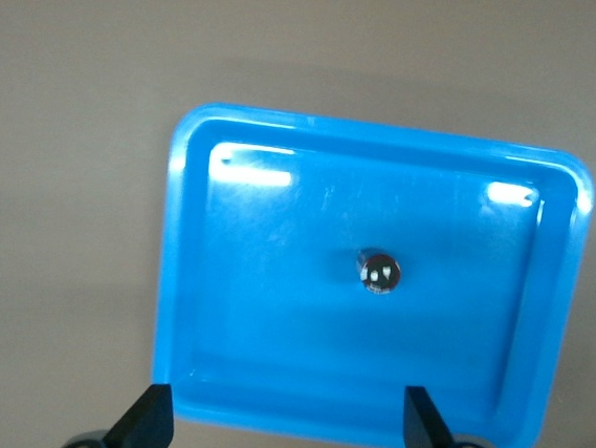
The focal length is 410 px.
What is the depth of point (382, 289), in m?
0.307
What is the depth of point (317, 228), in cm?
35.2
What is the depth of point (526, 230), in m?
0.348
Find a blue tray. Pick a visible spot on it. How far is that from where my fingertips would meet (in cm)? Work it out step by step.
Where the fingertips would meet: pixel (287, 410), depth ≈ 16.4 cm
Blue tray: pixel (276, 341), depth ≈ 36.7 cm
Forward = object depth - fingertip depth = 36.7 - 16.4 = 20.3 cm
Right of the fingertips ≈ -2.3 cm
Down from the fingertips ≈ 1.5 cm
Distance = √(forward² + right² + down²) = √(20.3² + (-2.3)² + 1.5²) = 20.5 cm
